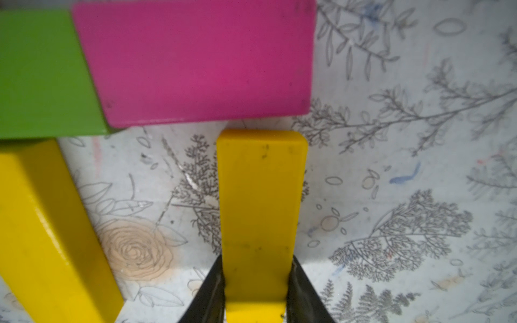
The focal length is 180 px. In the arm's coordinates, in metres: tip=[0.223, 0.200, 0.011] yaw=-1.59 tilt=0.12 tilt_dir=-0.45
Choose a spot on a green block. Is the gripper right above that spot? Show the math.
Green block: pixel (41, 75)
Going straight down, the gripper lands at: (257, 264)
Error right in the image: about -0.059 m
Error up in the image: about 0.084 m
Image right, in the arm's axes = (cos(yaw), sin(yaw)) = (cos(-1.59), sin(-1.59)) = (-0.019, -1.000)
Image up, in the arm's axes = (-sin(yaw), cos(yaw)) = (1.000, -0.019)
Move = error right * image right + error up * image up = -0.059 * (-0.019, -1.000) + 0.084 * (1.000, -0.019) = (0.085, 0.057) m
Target = tip + move = (0.223, 0.200) + (0.085, 0.057) = (0.308, 0.257) m
Length of the move = sqrt(0.085^2 + 0.057^2) = 0.102 m
Lined up (within 0.02 m)? 0.102 >= 0.02, so no
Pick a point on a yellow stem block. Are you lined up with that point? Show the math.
Yellow stem block: pixel (47, 229)
Going straight down, the gripper lands at: (257, 264)
Error right in the image: about -0.078 m
Error up in the image: about 0.036 m
Image right, in the arm's axes = (cos(yaw), sin(yaw)) = (cos(-1.59), sin(-1.59)) = (-0.019, -1.000)
Image up, in the arm's axes = (-sin(yaw), cos(yaw)) = (1.000, -0.019)
Move = error right * image right + error up * image up = -0.078 * (-0.019, -1.000) + 0.036 * (1.000, -0.019) = (0.037, 0.077) m
Target = tip + move = (0.223, 0.200) + (0.037, 0.077) = (0.260, 0.277) m
Length of the move = sqrt(0.037^2 + 0.077^2) = 0.085 m
Lined up (within 0.02 m)? 0.085 >= 0.02, so no
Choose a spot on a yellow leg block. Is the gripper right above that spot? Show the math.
Yellow leg block: pixel (260, 195)
Going straight down, the gripper lands at: (257, 264)
Error right in the image: about 0.000 m
Error up in the image: about 0.048 m
Image right, in the arm's axes = (cos(yaw), sin(yaw)) = (cos(-1.59), sin(-1.59)) = (-0.019, -1.000)
Image up, in the arm's axes = (-sin(yaw), cos(yaw)) = (1.000, -0.019)
Move = error right * image right + error up * image up = 0.000 * (-0.019, -1.000) + 0.048 * (1.000, -0.019) = (0.048, -0.001) m
Target = tip + move = (0.223, 0.200) + (0.048, -0.001) = (0.271, 0.199) m
Length of the move = sqrt(0.048^2 + (-0.001)^2) = 0.048 m
Lined up (within 0.02 m)? 0.048 >= 0.02, so no
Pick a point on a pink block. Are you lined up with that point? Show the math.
Pink block: pixel (195, 61)
Going straight down, the gripper lands at: (257, 264)
Error right in the image: about -0.018 m
Error up in the image: about 0.088 m
Image right, in the arm's axes = (cos(yaw), sin(yaw)) = (cos(-1.59), sin(-1.59)) = (-0.019, -1.000)
Image up, in the arm's axes = (-sin(yaw), cos(yaw)) = (1.000, -0.019)
Move = error right * image right + error up * image up = -0.018 * (-0.019, -1.000) + 0.088 * (1.000, -0.019) = (0.088, 0.016) m
Target = tip + move = (0.223, 0.200) + (0.088, 0.016) = (0.311, 0.216) m
Length of the move = sqrt(0.088^2 + 0.016^2) = 0.089 m
Lined up (within 0.02 m)? 0.089 >= 0.02, so no
